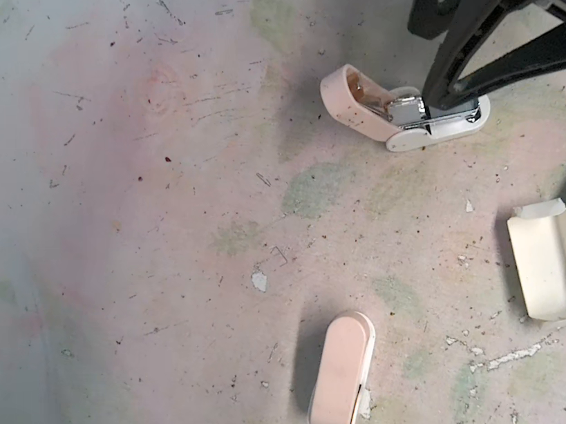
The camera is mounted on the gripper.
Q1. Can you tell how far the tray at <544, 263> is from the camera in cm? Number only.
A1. 25

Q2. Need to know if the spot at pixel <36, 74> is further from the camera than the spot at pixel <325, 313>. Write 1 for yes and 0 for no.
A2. 1

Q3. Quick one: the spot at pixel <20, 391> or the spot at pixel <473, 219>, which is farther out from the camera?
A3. spot at pixel <20, 391>

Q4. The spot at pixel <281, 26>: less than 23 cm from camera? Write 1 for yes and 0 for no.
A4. 0

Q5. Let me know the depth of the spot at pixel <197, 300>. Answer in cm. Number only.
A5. 30

